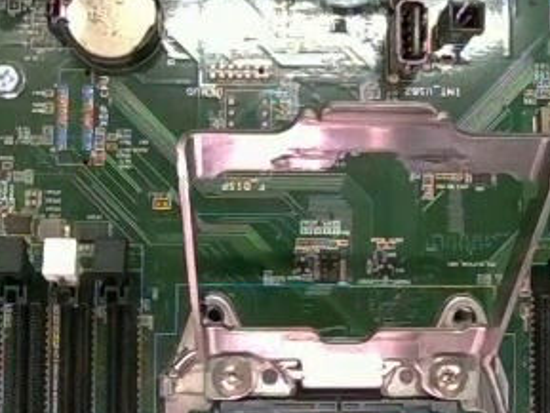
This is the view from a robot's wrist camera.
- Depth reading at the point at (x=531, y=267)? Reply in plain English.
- That's 16.8 cm.
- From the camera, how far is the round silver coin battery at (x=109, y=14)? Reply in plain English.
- The round silver coin battery at (x=109, y=14) sits about 16.7 cm away.
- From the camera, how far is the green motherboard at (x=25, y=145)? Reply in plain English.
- Depth: 17.0 cm.
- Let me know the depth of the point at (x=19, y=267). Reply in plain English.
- Its depth is about 15.0 cm.
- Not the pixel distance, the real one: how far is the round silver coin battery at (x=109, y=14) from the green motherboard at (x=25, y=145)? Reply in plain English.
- I get 3.5 cm.
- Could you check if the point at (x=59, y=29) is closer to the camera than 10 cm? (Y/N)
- N.
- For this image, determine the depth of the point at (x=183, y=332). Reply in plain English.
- The depth is 16.6 cm.
